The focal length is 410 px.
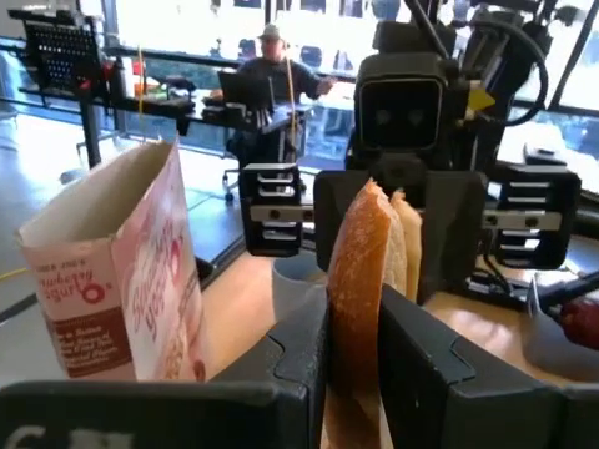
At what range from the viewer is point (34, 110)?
400.5 cm

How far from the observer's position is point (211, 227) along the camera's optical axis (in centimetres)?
260.4

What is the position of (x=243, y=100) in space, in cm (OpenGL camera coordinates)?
(-29.5, 66.1, -216.5)

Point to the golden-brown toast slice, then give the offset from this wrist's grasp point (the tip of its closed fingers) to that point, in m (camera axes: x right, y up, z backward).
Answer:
(367, 267), offset (0.003, 0.010, 0.017)

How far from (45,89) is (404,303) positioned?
8.963ft

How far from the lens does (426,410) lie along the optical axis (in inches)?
2.57

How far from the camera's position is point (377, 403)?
89mm

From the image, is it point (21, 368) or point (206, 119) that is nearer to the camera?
point (21, 368)

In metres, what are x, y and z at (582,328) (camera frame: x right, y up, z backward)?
(0.397, -0.146, -0.550)

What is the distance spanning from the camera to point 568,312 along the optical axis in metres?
0.577

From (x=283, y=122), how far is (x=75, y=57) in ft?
3.712

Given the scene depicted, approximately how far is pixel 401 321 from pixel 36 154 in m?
4.221

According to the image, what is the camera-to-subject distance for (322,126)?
3485mm

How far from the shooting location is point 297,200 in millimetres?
245

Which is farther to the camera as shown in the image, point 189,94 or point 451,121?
point 189,94

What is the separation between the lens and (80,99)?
2.199 meters

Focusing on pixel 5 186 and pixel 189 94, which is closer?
pixel 189 94

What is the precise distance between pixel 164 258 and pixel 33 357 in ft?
5.397
